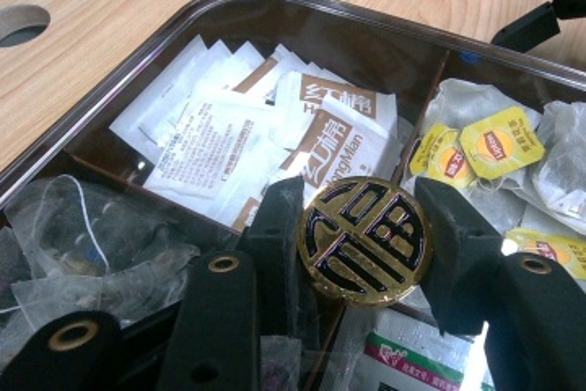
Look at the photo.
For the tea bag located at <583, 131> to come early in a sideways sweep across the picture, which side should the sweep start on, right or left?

right

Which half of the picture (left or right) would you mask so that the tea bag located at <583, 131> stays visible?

left

